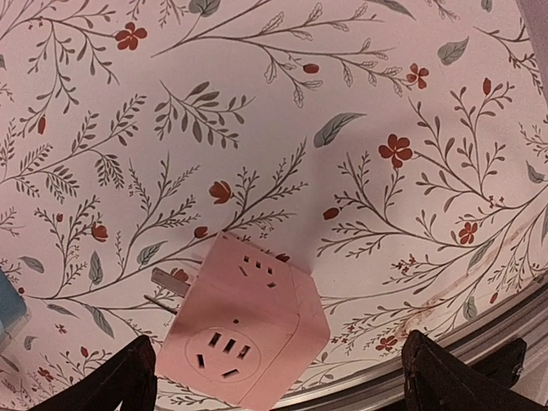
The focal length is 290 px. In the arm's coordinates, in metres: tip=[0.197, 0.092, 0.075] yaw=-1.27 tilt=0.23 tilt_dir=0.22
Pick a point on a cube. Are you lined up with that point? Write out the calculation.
Cube: at (244, 330)
Where the gripper would land: (277, 336)
Gap right in the image ≈ -0.012 m
Gap up in the image ≈ 0.004 m
Image right, in the arm's axes = (cos(yaw), sin(yaw)) = (cos(-1.27), sin(-1.27)) = (0.296, -0.955)
Image up, in the arm's axes = (-sin(yaw), cos(yaw)) = (0.955, 0.296)
Move = gap right × image right + gap up × image up = -0.012 × (0.296, -0.955) + 0.004 × (0.955, 0.296) = (0.000, 0.013) m
New position = tip + move = (0.197, 0.092) + (0.000, 0.013) = (0.197, 0.105) m
Length of the move = √(0.000² + 0.013²) = 0.013 m
Lined up (within 0.02 m)? 0.013 < 0.02, so yes
